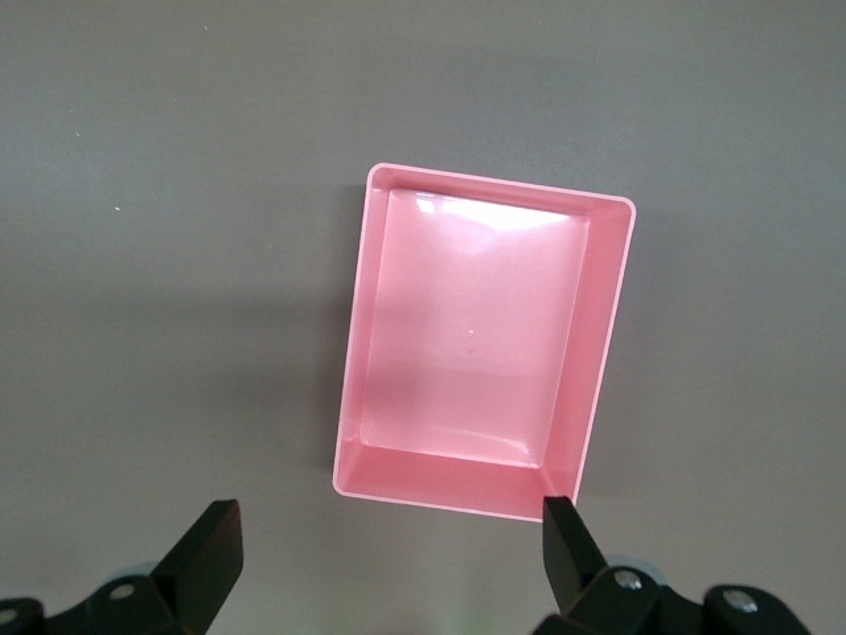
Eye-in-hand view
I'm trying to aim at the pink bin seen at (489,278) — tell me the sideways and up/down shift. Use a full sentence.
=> Depth aside, aligning with the pink bin seen at (489,278) needs a move of 8.4 centimeters to the right and 5.8 centimeters up.
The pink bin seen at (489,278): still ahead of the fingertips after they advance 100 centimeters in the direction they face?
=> nope
